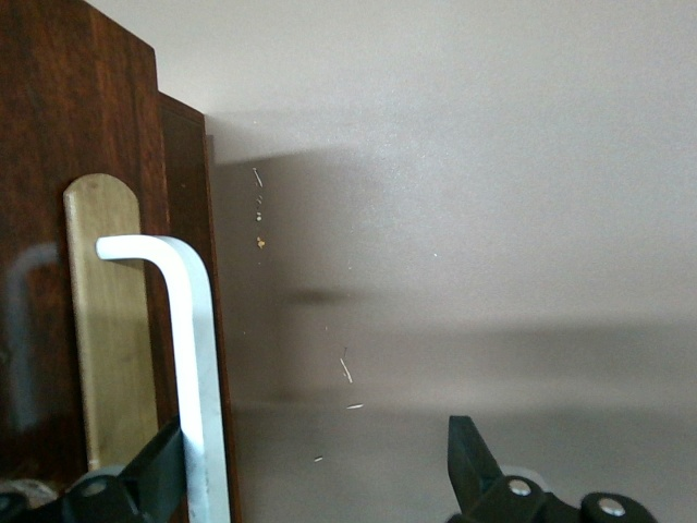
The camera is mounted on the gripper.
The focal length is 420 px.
can see the brass plate	yes
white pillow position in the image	no white pillow in this image
the white handle located at (x=202, y=381) → the surface at (x=630, y=218) length	23.3 centimetres
